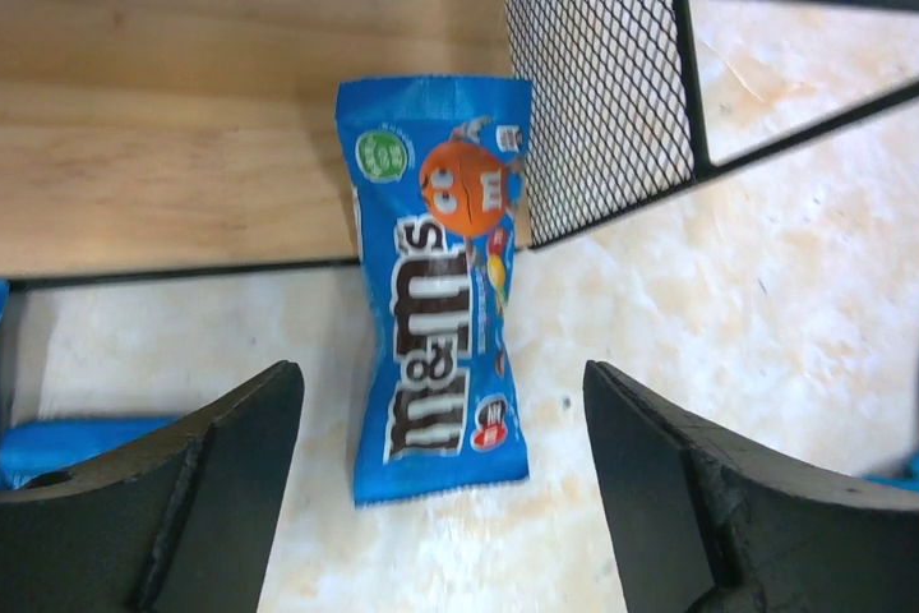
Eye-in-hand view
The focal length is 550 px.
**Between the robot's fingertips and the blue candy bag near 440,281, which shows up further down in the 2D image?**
the robot's fingertips

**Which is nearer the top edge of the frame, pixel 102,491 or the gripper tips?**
the gripper tips

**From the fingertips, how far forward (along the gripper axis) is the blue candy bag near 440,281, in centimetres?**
3.4 centimetres

